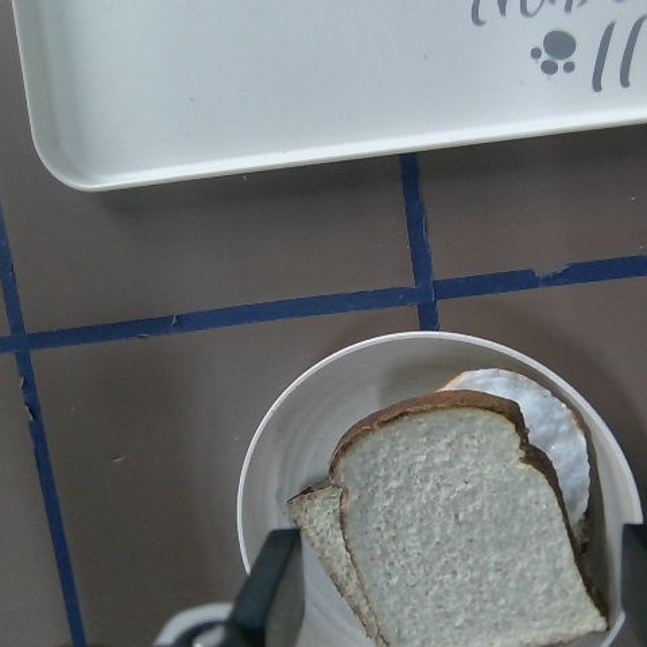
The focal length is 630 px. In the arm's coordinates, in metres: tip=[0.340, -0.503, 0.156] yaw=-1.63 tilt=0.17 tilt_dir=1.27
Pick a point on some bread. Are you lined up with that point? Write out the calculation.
Bread: at (458, 533)
Going straight down, the gripper lands at: (485, 449)
Error right in the picture ≈ -0.013 m
Error up in the picture ≈ -0.040 m
Picture right, in the arm's axes = (cos(yaw), sin(yaw)) = (cos(-1.63), sin(-1.63)) = (-0.059, -0.998)
Picture up, in the arm's axes = (-sin(yaw), cos(yaw)) = (0.998, -0.059)
Move = error right · picture right + error up · picture up = -0.013 · (-0.059, -0.998) + (-0.040) · (0.998, -0.059) = (-0.039, 0.015) m
Goal = tip + move = (0.340, -0.503) + (-0.039, 0.015) = (0.301, -0.488) m
Distance to move = √((-0.039)² + 0.015²) = 0.042 m
Lined up (within 0.02 m)? 0.042 ≥ 0.02, so no
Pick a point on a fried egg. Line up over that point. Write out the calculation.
Fried egg: at (546, 417)
Going straight down, the gripper lands at: (485, 449)
Error right in the picture ≈ 0.027 m
Error up in the picture ≈ 0.008 m
Picture right, in the arm's axes = (cos(yaw), sin(yaw)) = (cos(-1.63), sin(-1.63)) = (-0.059, -0.998)
Picture up, in the arm's axes = (-sin(yaw), cos(yaw)) = (0.998, -0.059)
Move = error right · picture right + error up · picture up = 0.027 · (-0.059, -0.998) + 0.008 · (0.998, -0.059) = (0.006, -0.027) m
Goal = tip + move = (0.340, -0.503) + (0.006, -0.027) = (0.346, -0.530) m
Distance to move = √(0.006² + (-0.027)²) = 0.028 m
Lined up before the move (within 0.02 m)? 0.028 ≥ 0.02, so no
